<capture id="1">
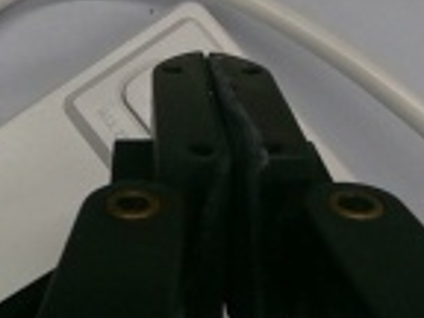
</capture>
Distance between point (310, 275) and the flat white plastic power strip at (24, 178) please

0.079 meters.

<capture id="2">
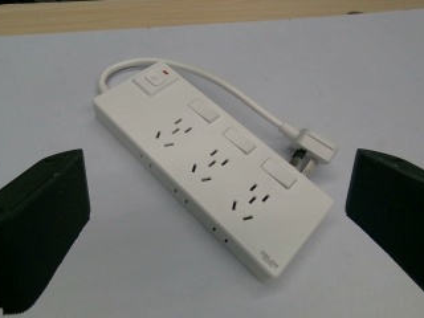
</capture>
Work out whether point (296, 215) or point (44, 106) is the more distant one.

Point (44, 106).

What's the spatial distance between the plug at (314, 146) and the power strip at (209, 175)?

0.096 meters.

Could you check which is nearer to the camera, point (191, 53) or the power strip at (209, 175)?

The power strip at (209, 175).

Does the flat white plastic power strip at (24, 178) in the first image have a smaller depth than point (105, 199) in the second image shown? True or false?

True.

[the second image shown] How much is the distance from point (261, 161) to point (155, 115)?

0.101 meters.

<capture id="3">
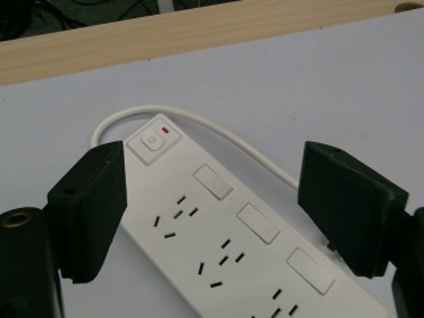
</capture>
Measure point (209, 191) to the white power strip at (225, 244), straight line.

0.040 meters.

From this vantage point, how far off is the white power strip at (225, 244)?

0.196 meters.

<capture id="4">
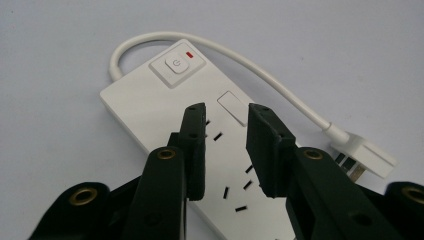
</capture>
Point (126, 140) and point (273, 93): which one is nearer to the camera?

Point (126, 140).

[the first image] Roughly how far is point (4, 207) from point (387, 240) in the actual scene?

0.088 meters.

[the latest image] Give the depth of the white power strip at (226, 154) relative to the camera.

0.151 meters.

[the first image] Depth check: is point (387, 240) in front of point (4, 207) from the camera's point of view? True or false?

True.

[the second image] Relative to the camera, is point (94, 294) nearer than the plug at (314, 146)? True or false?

True.

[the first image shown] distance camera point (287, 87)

0.177 meters.

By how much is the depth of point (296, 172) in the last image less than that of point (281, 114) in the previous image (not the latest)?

0.206 meters.

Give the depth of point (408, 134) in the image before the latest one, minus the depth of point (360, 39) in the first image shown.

0.086 meters.

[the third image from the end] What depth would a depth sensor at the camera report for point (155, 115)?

0.256 meters.

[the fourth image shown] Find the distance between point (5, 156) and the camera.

0.155 meters.

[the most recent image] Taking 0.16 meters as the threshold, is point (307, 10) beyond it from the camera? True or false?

True.

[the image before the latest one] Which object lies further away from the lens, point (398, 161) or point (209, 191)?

Point (398, 161).

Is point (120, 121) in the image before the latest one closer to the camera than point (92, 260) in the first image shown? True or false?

False.

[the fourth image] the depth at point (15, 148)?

0.158 meters.

